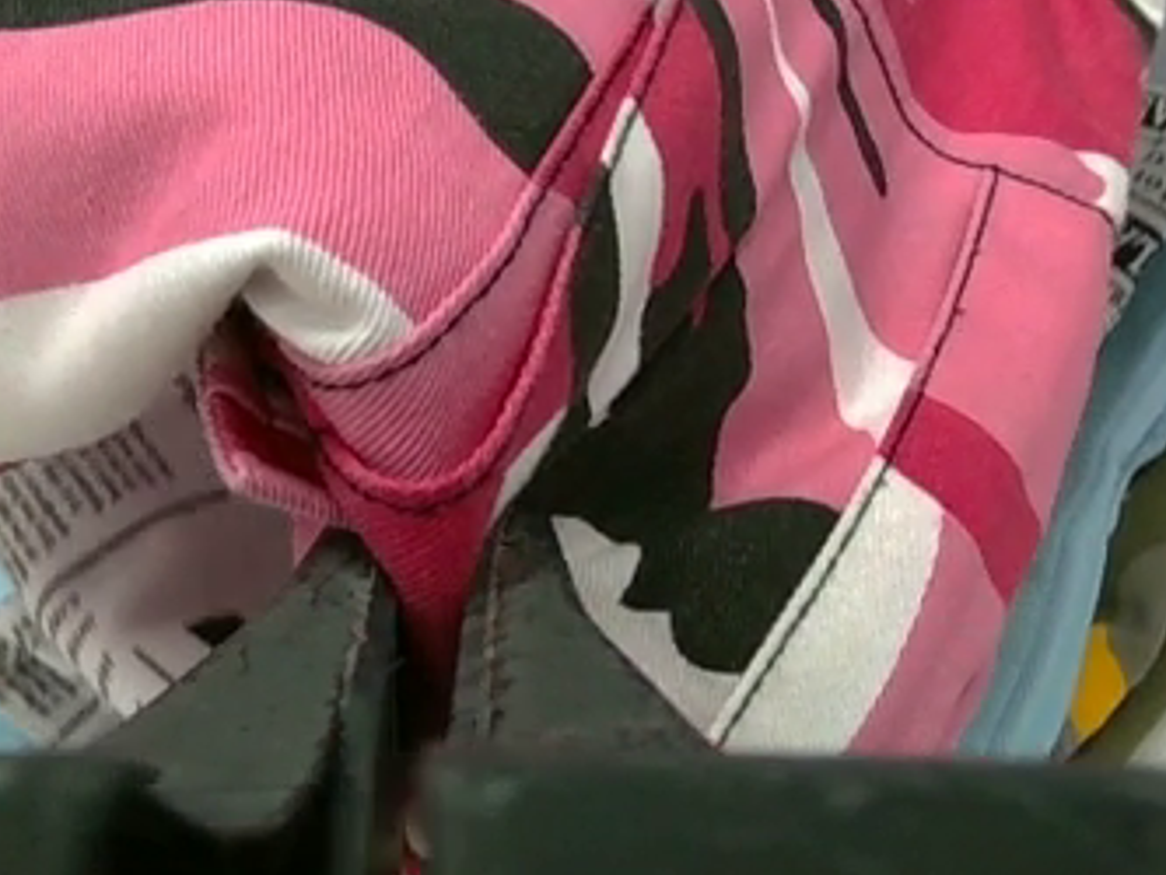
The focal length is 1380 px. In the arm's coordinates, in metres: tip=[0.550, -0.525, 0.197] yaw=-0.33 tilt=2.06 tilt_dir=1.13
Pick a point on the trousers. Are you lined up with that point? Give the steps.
Trousers: at (460, 194)
Spot straight below the gripper: (456, 531)
Offset right in the picture ≈ 0.010 m
Offset up in the picture ≈ -0.013 m (measured in the arm's xy plane; from this camera angle, the point appears above the landing spot)
Picture right, in the arm's axes = (cos(yaw), sin(yaw)) = (cos(-0.33), sin(-0.33)) = (0.946, -0.324)
Picture up, in the arm's axes = (-sin(yaw), cos(yaw)) = (0.324, 0.946)
Move = offset right × picture right + offset up × picture up = 0.010 × (0.946, -0.324) + (-0.013) × (0.324, 0.946) = (0.005, -0.016) m
Goal = tip + move = (0.550, -0.525) + (0.005, -0.016) = (0.555, -0.541) m
Length of the move = √(0.005² + (-0.016)²) = 0.017 m
Lined up (within 0.02 m)? 0.017 < 0.02, so yes
